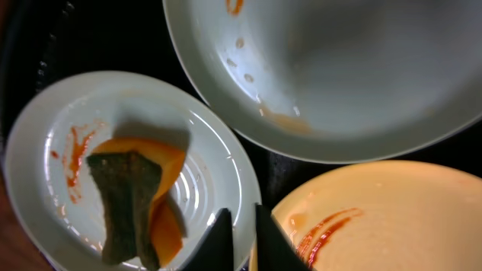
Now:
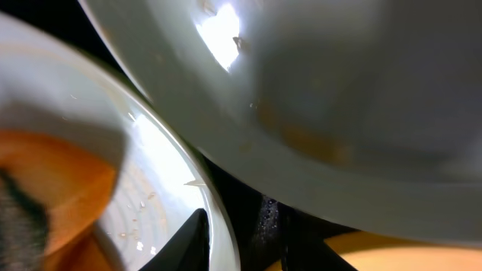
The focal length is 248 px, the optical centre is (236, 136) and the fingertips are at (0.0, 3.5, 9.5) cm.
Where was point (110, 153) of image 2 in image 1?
[182, 144]
